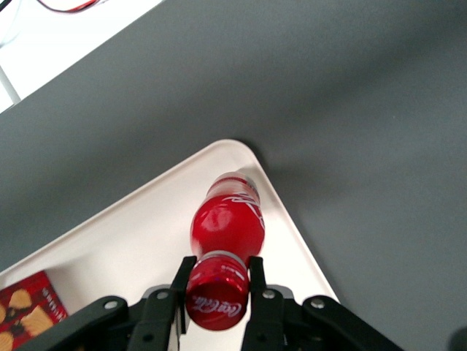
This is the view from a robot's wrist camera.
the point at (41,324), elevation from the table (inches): 1.3
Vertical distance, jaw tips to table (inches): 6.1
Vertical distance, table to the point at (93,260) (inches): 0.0
